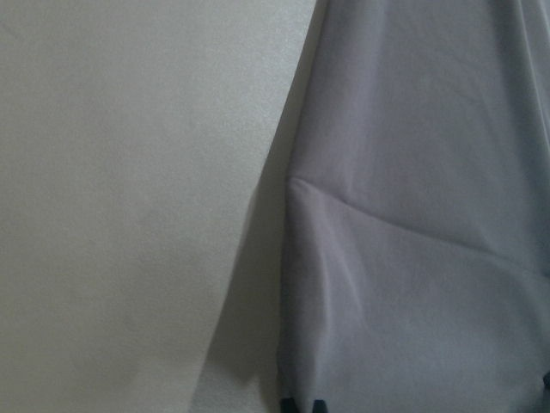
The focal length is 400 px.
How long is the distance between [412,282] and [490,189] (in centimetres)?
9.6

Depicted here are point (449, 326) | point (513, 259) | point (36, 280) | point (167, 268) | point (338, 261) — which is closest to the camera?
point (36, 280)

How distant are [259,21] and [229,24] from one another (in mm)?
16

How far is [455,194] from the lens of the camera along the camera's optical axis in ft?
0.818

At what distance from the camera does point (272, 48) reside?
7.50 inches

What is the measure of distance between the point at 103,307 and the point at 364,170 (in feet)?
0.464

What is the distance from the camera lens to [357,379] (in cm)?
20.2

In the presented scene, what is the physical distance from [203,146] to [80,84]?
51 millimetres

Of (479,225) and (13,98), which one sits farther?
(479,225)

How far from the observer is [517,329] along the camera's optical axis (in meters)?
0.275

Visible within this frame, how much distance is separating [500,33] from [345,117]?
169 millimetres

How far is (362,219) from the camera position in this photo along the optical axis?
21.0 centimetres

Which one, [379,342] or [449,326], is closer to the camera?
[379,342]

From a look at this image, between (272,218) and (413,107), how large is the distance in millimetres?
118

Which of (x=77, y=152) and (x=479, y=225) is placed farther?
(x=479, y=225)

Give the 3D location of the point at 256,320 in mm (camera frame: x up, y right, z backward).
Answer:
(-49, -8, -175)

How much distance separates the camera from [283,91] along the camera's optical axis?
191 millimetres

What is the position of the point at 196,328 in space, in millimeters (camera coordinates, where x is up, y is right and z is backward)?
(-48, -32, -162)

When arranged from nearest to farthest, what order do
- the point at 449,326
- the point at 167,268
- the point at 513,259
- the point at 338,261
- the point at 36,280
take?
the point at 36,280 < the point at 167,268 < the point at 338,261 < the point at 449,326 < the point at 513,259

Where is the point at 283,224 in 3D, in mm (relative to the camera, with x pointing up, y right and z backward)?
(-7, 4, -186)

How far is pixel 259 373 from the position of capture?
0.571 feet

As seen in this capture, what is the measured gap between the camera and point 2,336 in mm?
129

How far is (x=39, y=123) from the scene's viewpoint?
139 millimetres
